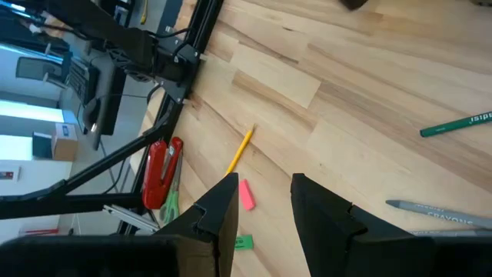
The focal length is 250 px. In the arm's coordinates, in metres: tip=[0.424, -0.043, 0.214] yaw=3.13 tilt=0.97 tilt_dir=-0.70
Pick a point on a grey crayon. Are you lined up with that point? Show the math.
Grey crayon: pixel (447, 215)
Going straight down, the gripper lands at: (413, 186)
Gap right in the picture ≈ 0.023 m
Gap up in the picture ≈ -0.026 m
Picture right, in the arm's axes = (cos(yaw), sin(yaw)) = (cos(3.13), sin(3.13)) = (-1.000, 0.012)
Picture up, in the arm's axes = (-sin(yaw), cos(yaw)) = (-0.012, -1.000)
Move = gap right × picture right + gap up × picture up = 0.023 × (-1.000, 0.012) + (-0.026) × (-0.012, -1.000) = (-0.023, 0.026) m
Target = tip + move = (0.424, -0.043) + (-0.023, 0.026) = (0.401, -0.017) m
Length of the move = √((-0.023)² + 0.026²) = 0.035 m
Lined up (within 0.02 m)? 0.035 ≥ 0.02, so no
